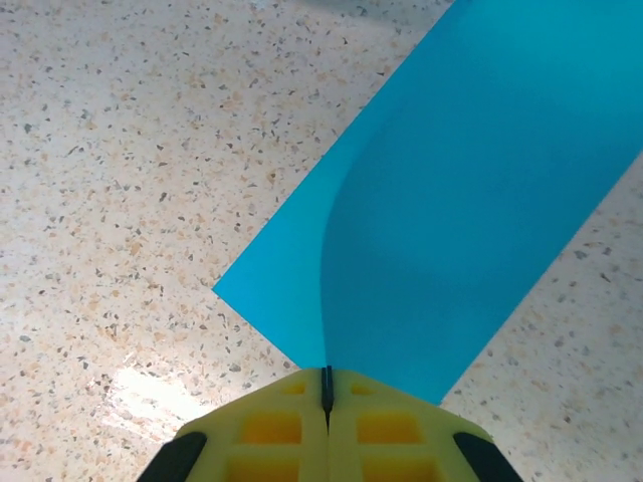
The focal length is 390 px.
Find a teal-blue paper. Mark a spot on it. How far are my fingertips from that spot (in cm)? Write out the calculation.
Where the fingertips would meet: at (328, 391), depth ≈ 9.3 cm
Teal-blue paper: at (420, 230), depth ≈ 15.5 cm
Ahead = object depth - fingertip depth = 15.5 - 9.3 = 6.2 cm
Right of the fingertips ≈ 3.7 cm
Down from the fingertips ≈ -4.0 cm
Total distance = √(ahead² + right² + down²) = √(6.2² + 3.7² + (-4.0)²) = 8.3 cm
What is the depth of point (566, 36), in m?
0.160
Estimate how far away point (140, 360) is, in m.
0.158
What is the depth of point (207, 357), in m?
0.156
